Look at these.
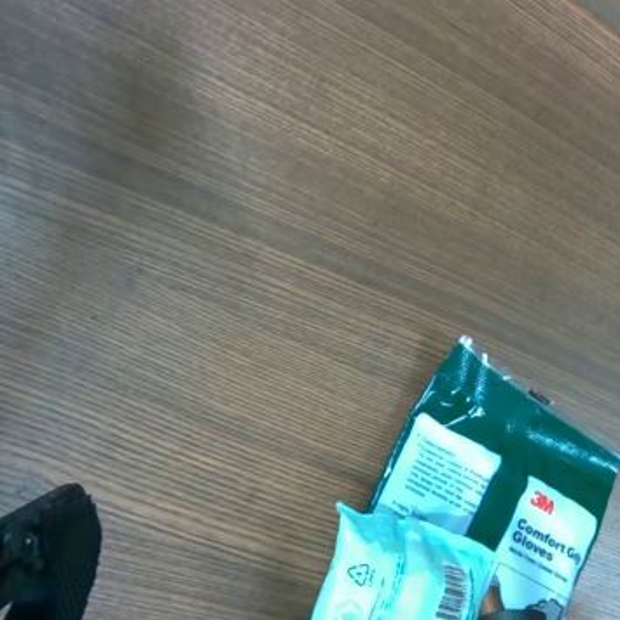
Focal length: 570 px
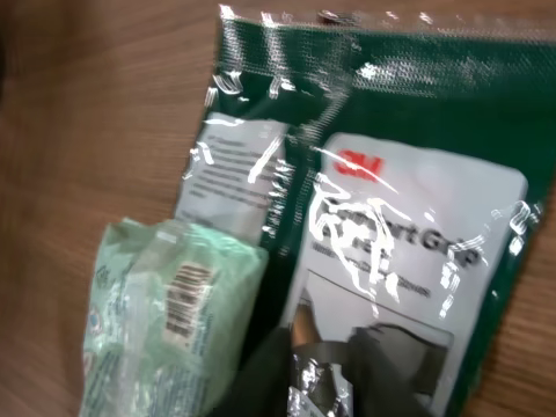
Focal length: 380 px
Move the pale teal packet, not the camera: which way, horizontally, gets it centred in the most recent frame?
right
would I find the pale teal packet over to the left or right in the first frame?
right
